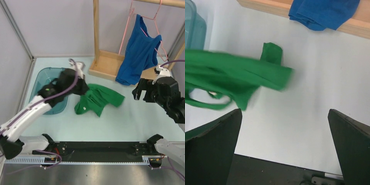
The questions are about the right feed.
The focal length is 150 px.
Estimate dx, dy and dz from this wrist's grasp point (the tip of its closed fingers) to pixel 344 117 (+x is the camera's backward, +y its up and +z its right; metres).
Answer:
(0.035, -0.001, 0.045)

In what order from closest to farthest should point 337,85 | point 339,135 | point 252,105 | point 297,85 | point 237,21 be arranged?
point 339,135, point 337,85, point 297,85, point 252,105, point 237,21

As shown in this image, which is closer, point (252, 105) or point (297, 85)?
point (297, 85)

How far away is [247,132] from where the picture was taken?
1.610 feet

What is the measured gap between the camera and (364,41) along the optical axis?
40.1 centimetres

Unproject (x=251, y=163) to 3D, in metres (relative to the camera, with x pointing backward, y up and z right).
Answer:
(-0.474, -0.222, -0.081)

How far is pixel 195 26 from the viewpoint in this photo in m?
0.526

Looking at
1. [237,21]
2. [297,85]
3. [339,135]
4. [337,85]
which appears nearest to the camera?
[339,135]

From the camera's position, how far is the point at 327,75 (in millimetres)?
425

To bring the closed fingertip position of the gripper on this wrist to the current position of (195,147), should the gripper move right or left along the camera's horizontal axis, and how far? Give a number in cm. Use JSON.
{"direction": "left", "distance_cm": 4.8}

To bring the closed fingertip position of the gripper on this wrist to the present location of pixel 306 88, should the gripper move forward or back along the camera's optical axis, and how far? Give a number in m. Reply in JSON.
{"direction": "forward", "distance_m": 0.292}

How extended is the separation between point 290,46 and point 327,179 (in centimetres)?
39.6

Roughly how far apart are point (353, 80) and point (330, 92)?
6.8 cm

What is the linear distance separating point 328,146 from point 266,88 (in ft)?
0.826

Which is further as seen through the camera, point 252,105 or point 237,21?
point 237,21

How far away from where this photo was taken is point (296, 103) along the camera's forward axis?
1.464ft

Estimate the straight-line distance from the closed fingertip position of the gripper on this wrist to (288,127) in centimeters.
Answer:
31.1

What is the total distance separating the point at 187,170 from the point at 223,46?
0.551 meters

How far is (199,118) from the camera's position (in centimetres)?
56.3

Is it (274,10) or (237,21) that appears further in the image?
(237,21)

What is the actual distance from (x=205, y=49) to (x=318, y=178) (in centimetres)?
58.5

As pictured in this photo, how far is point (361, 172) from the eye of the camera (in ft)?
0.270

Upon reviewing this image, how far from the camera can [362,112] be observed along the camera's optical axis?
38.5cm

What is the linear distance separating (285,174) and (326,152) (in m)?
0.137

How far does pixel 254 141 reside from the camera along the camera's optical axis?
480 mm

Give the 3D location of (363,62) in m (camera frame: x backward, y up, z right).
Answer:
(-0.396, 0.080, 0.234)

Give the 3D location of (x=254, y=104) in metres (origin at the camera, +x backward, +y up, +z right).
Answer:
(-0.493, -0.038, -0.074)
